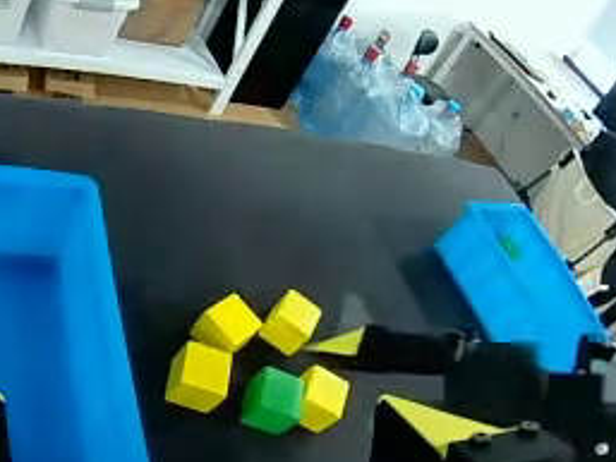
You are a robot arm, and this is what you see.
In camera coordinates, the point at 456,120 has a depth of 200 cm.
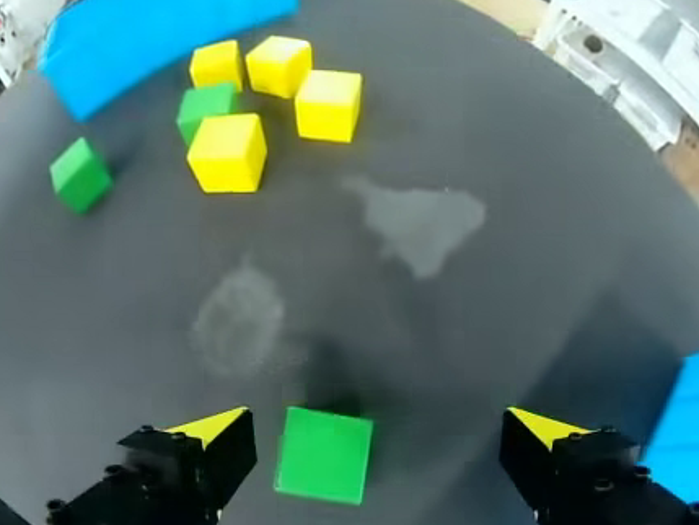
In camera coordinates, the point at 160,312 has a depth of 15 cm.
